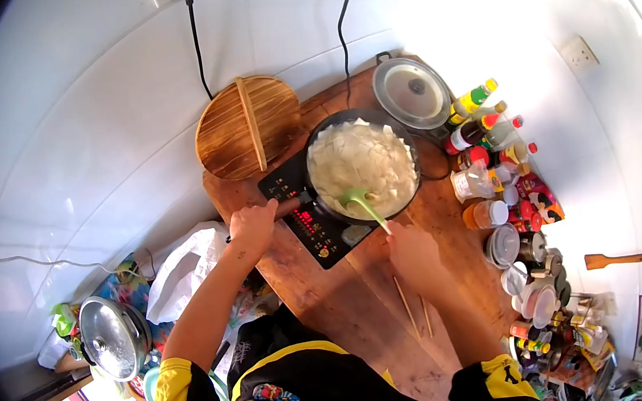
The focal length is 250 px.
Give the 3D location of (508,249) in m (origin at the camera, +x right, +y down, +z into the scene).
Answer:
(0.637, 0.171, 0.681)

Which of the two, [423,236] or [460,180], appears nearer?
[423,236]

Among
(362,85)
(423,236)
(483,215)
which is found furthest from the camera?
(362,85)

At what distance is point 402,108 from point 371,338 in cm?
69.5

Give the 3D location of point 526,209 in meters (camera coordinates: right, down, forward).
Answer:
(0.666, 0.030, 0.627)

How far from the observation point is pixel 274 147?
0.66 meters

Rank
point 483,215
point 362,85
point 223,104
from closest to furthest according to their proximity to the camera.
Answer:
1. point 223,104
2. point 483,215
3. point 362,85

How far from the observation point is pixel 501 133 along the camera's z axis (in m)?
0.62

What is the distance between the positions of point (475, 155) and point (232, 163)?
68.8cm

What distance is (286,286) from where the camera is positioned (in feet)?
2.19

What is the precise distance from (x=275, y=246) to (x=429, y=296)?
1.509 feet

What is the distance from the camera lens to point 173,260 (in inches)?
26.45

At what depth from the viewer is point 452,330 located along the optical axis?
12.30 inches

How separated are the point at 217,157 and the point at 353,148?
0.34 meters

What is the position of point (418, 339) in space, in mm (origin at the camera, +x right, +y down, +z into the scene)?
(294, 434, 660)

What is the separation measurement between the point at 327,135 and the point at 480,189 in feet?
1.60

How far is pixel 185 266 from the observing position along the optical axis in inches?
37.81

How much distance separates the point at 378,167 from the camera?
2.130ft

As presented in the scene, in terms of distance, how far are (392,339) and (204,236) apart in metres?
0.64

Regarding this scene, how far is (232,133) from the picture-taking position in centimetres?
54.2

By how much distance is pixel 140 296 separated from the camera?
766 mm

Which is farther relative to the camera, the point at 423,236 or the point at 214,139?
the point at 214,139

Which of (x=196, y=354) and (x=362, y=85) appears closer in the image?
(x=196, y=354)
